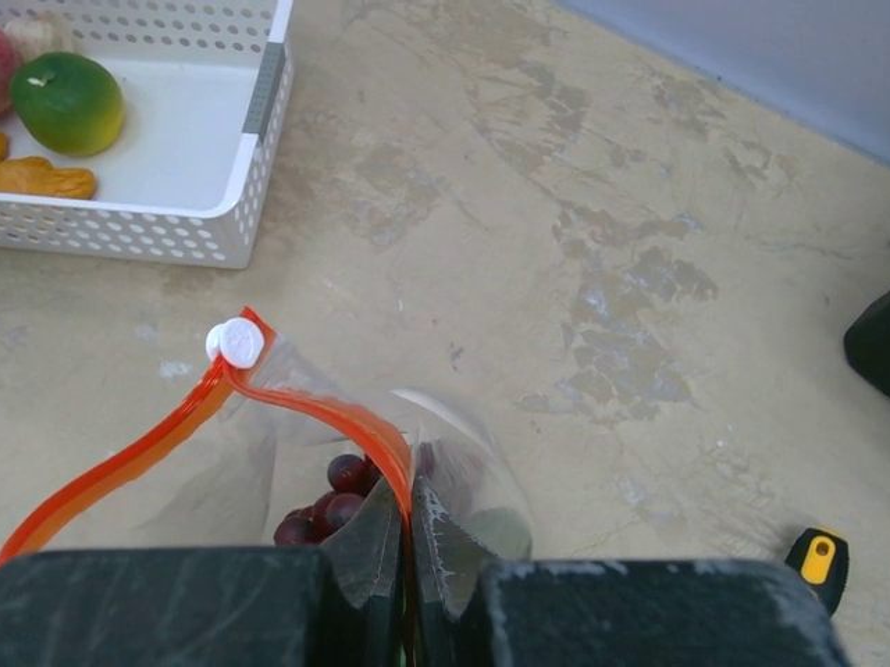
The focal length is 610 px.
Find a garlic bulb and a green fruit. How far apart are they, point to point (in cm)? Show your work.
Garlic bulb: at (38, 35), depth ≈ 46.2 cm
Green fruit: at (67, 93), depth ≈ 42.9 cm
Offset across the image ≈ 7.3 cm
Depth offset = 46.2 - 42.9 = 3.3 cm
Straight-line distance = sqrt(offset across the image^2 + depth offset^2) = sqrt(7.3^2 + 3.3^2) = 8.0 cm
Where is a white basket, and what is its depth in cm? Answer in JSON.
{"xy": [193, 54], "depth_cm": 50.0}
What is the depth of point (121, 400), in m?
0.402
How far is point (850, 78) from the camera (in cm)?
46.3
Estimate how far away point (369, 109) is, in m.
0.495
